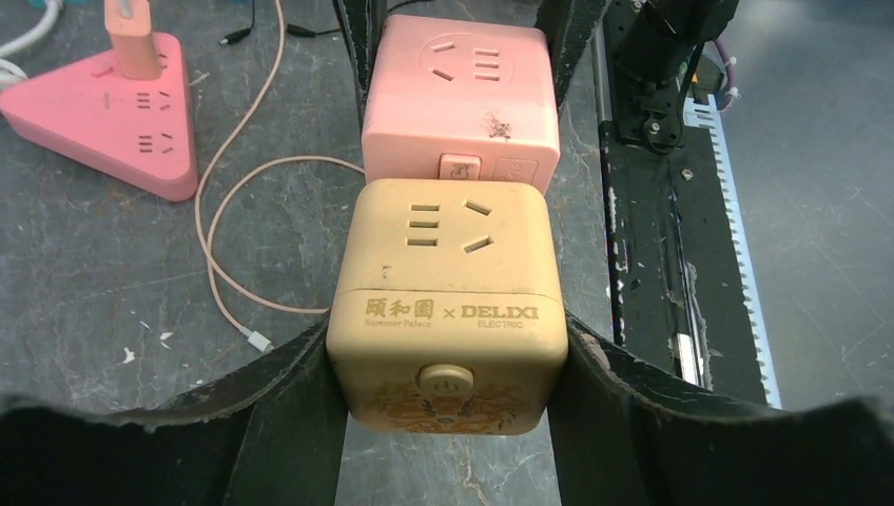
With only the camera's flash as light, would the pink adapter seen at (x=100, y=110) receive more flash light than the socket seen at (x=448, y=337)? No.
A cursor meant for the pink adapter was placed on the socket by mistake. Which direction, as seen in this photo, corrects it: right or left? Left.
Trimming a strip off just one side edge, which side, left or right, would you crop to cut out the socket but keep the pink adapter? Right.
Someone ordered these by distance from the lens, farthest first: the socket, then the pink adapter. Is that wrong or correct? Wrong.
